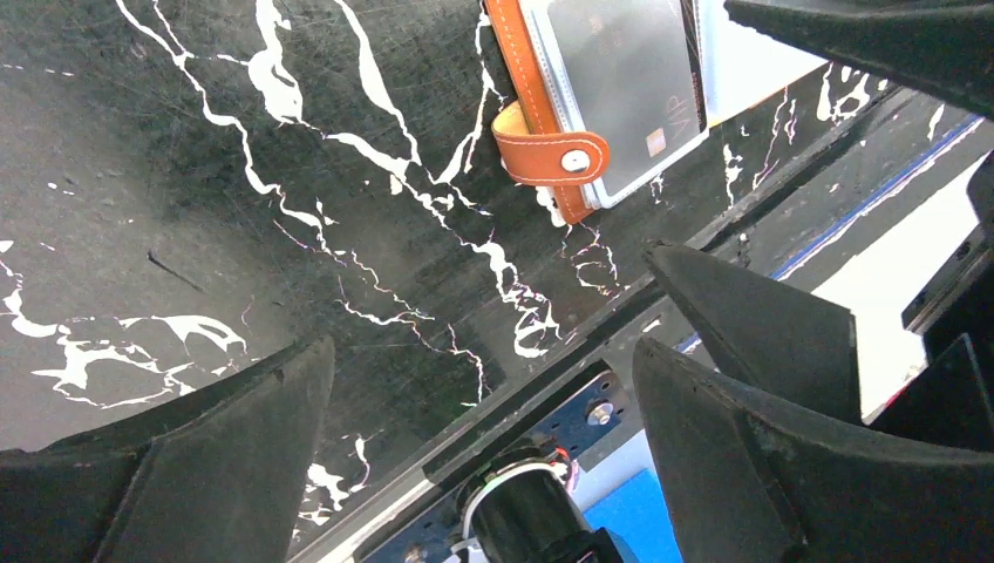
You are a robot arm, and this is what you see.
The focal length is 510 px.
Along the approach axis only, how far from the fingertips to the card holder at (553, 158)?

0.060 m.

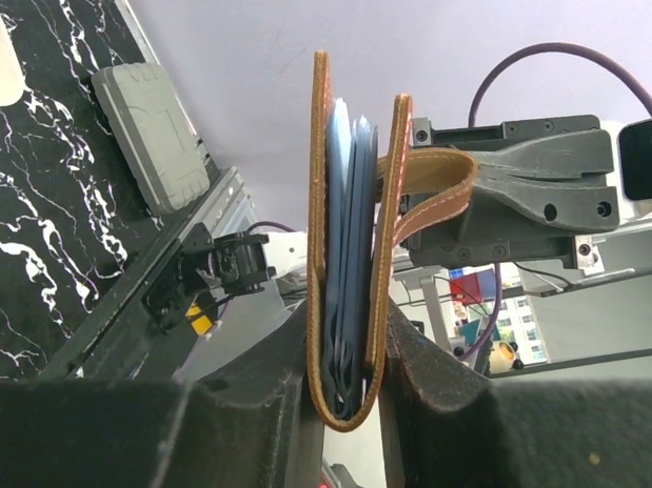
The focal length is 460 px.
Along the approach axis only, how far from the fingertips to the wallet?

0.022 m.

